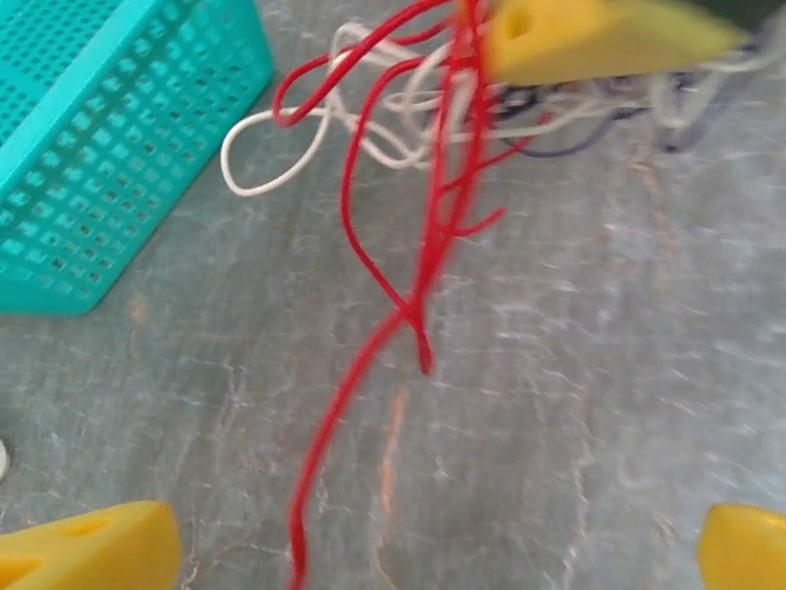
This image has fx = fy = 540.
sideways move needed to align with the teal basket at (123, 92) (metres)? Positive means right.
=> -0.142
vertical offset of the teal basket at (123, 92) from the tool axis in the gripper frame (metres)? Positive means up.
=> 0.064
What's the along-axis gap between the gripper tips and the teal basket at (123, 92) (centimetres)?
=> 18.9
